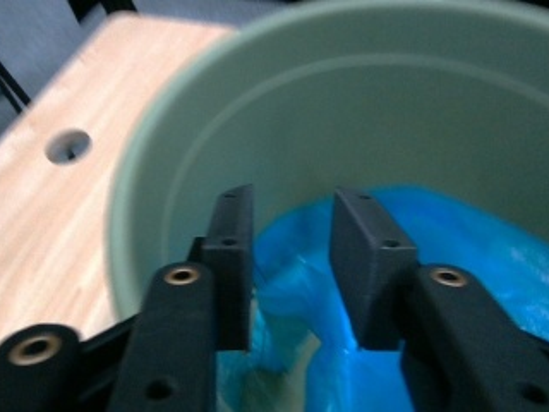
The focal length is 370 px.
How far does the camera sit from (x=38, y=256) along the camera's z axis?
33.2 centimetres

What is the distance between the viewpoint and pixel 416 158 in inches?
9.05

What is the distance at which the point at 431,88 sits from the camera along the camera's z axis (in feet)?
0.674

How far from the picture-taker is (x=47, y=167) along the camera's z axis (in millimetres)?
388

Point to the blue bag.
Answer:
(445,249)

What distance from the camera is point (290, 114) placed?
0.209 meters

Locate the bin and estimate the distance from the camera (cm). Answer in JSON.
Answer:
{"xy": [374, 110], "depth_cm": 21.7}

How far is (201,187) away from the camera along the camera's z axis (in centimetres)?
17.9

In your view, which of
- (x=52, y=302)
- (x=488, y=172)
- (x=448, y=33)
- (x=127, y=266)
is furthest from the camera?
(x=52, y=302)

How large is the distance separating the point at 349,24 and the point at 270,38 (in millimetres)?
41

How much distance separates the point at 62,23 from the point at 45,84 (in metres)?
0.414

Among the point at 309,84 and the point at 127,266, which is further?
the point at 309,84

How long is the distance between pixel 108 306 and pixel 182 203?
0.621 ft

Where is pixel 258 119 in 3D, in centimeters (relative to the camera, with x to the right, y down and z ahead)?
(-0.9, -4.6, 19.9)

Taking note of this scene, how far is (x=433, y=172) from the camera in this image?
231mm

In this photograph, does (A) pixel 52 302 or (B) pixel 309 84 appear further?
(A) pixel 52 302

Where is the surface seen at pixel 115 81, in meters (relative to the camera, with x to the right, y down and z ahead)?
(-0.199, -0.156, 0.457)

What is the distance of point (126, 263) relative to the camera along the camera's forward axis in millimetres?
109

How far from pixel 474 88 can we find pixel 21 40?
6.320 feet
